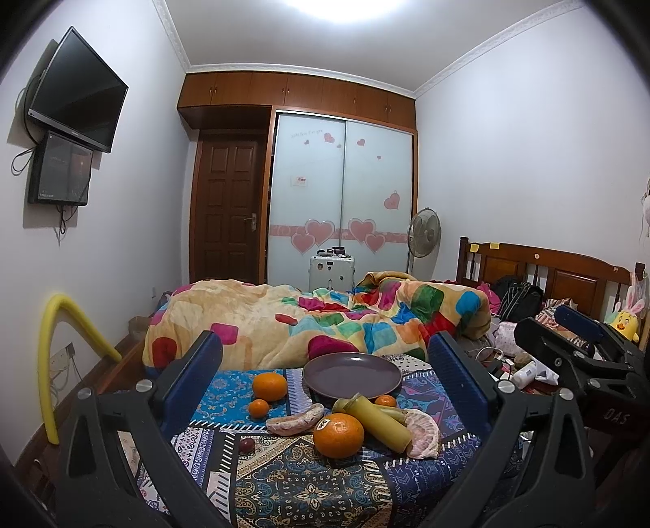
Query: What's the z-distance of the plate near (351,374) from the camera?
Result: 0.48 meters
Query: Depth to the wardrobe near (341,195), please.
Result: 2.35 meters
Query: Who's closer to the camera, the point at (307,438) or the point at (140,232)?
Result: The point at (307,438)
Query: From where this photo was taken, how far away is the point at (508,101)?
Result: 1.13 meters
